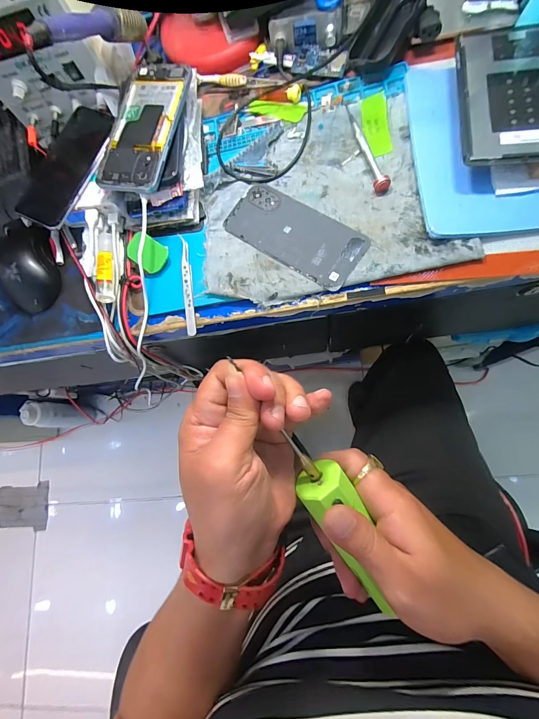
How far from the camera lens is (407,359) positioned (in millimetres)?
588

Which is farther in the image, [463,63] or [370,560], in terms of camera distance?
[463,63]

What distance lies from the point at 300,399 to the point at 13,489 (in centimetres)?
152.9

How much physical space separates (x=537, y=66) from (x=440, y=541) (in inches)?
17.63

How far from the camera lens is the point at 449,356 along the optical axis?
0.803 meters

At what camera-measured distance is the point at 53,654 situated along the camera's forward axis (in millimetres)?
1197

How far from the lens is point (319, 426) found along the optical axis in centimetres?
110.2

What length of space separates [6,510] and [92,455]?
1.101 ft

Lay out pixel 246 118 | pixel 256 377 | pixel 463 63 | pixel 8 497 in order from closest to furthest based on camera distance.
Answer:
pixel 256 377 < pixel 463 63 < pixel 246 118 < pixel 8 497

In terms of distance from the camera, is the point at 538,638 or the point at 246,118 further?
the point at 246,118

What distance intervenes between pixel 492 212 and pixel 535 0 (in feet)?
0.753

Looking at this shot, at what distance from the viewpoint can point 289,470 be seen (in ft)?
0.734

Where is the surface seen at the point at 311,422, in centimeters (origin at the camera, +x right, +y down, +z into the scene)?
(13.9, 21.1, 110.3)

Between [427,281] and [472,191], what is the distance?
0.344 feet

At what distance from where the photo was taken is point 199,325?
0.387 meters

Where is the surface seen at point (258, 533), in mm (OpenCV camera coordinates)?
(-6, 100, 189)

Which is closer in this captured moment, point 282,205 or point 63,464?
point 282,205

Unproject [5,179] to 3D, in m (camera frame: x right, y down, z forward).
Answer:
(-0.347, -0.237, 0.434)

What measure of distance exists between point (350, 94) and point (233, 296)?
28.1 cm

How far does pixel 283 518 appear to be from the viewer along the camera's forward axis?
0.210 meters

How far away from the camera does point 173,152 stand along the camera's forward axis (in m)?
0.366

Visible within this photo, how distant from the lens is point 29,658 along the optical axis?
45.12 inches

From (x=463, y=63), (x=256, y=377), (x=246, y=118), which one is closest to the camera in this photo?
(x=256, y=377)
